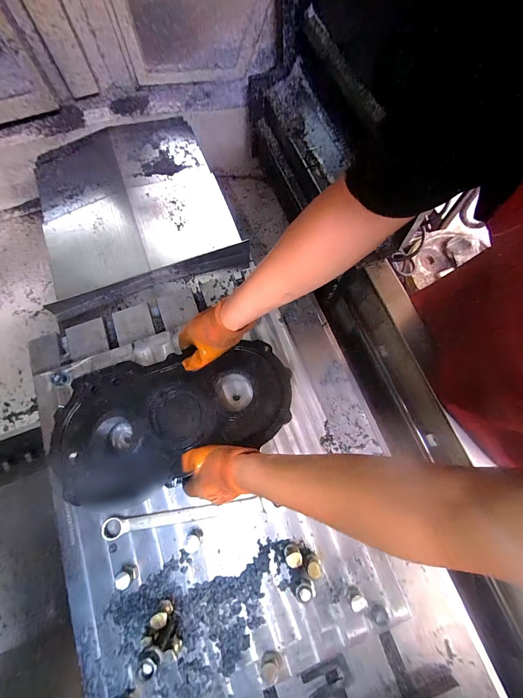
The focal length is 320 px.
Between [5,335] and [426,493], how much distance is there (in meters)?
1.40

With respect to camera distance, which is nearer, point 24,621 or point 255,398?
point 255,398

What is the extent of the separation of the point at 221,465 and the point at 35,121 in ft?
4.08

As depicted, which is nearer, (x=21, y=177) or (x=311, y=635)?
(x=311, y=635)

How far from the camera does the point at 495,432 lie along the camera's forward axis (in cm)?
56.1

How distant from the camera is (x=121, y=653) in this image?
476 mm

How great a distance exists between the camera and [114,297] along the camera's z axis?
0.82 metres

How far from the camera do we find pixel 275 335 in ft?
2.14

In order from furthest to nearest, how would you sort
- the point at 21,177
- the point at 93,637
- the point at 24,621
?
the point at 21,177, the point at 24,621, the point at 93,637

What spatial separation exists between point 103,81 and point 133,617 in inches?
53.65

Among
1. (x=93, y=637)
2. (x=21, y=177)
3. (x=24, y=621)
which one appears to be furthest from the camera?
(x=21, y=177)

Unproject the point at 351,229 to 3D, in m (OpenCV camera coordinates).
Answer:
(0.106, -0.140, 0.371)

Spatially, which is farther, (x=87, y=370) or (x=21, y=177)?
(x=21, y=177)

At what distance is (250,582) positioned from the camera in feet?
1.66

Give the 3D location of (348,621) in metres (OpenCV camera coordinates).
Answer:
(0.137, 0.430, 0.498)

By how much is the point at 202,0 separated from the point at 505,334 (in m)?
1.15

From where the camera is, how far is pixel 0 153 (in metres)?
1.05

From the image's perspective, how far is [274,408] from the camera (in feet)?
1.82

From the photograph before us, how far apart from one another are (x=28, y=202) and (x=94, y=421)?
1.14 meters

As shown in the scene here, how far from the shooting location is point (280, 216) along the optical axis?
128.1cm

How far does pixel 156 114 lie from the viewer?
3.495 feet

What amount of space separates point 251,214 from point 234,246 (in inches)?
19.97

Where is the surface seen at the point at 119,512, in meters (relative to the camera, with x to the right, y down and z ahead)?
(-0.239, 0.274, 0.529)
